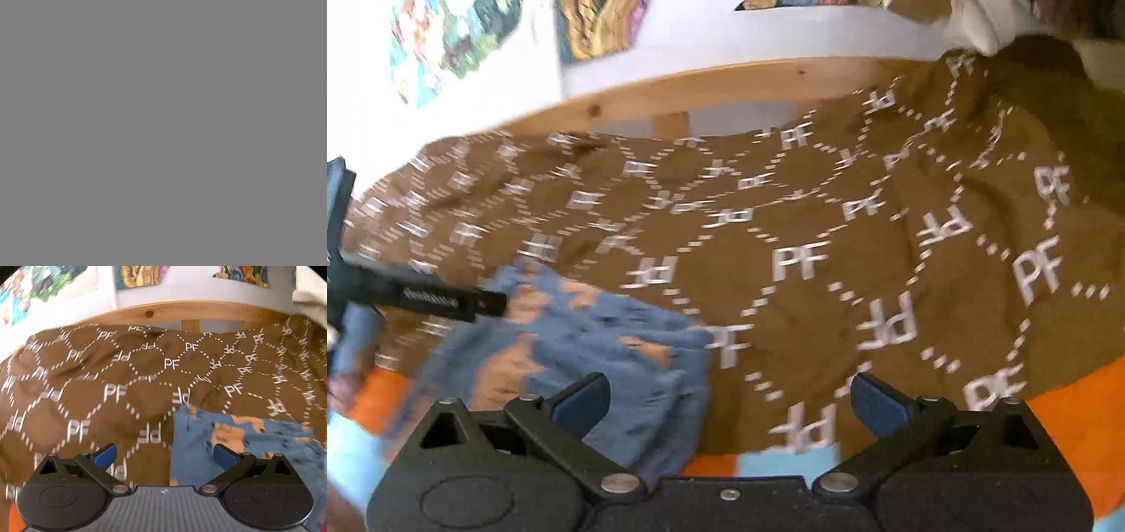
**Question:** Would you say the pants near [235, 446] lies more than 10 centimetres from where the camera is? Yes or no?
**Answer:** yes

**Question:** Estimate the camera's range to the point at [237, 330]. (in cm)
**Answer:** About 36.9 centimetres.

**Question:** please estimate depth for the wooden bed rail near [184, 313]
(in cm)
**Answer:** The wooden bed rail near [184, 313] sits about 33.7 centimetres away.

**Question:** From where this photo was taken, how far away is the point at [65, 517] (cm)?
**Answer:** About 3.4 centimetres.

